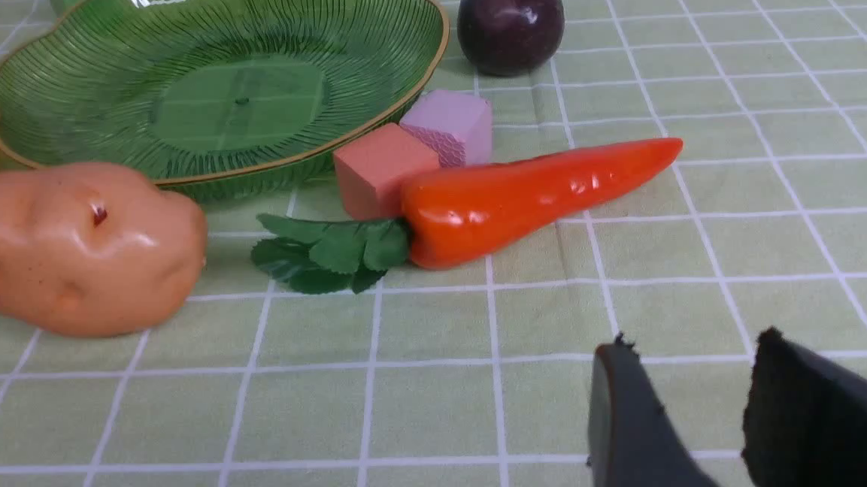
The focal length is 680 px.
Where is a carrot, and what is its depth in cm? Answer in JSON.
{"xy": [474, 206], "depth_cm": 28.1}
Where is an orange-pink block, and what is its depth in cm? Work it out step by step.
Position in the image: (386, 157)
Endpoints: (345, 210), (408, 133)
Size in the image = √((408 - 345)² + (210 - 133)²) = 99 px
Physical size ≈ 4.8 cm
Distance = focal length × physical size / size in the image = 680 × 4.8 / 99 = 33.0 cm
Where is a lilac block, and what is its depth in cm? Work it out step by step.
Position in the image: (447, 119)
Endpoints: (402, 128), (491, 128)
Size in the image = 491 - 402 = 89 px
Physical size ≈ 4.5 cm
Distance = focal length × physical size / size in the image = 680 × 4.5 / 89 = 34.4 cm
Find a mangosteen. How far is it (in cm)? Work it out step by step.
Position in the image: (510, 23)
Endpoints: (459, 11), (563, 11)
Size in the image = 563 - 459 = 104 px
Physical size ≈ 6.0 cm
Distance = focal length × physical size / size in the image = 680 × 6.0 / 104 = 39.2 cm
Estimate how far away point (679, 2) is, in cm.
46.7
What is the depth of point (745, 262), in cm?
29.0
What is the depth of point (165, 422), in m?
0.253
